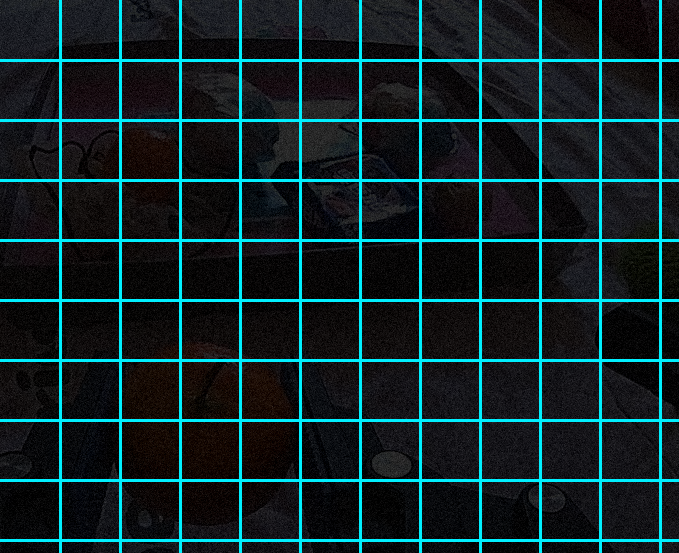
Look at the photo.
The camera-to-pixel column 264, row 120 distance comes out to 0.26 m.
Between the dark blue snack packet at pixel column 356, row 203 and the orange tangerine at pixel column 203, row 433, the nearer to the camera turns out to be the orange tangerine.
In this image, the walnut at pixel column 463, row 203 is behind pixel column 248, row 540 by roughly 0.12 m.
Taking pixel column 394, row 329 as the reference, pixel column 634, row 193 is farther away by 0.13 m.
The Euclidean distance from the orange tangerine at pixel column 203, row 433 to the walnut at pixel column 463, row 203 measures 0.22 m.
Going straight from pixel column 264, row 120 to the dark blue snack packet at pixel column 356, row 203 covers 0.06 m.
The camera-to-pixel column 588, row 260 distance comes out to 0.31 m.
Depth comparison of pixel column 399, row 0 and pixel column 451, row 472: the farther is pixel column 399, row 0.
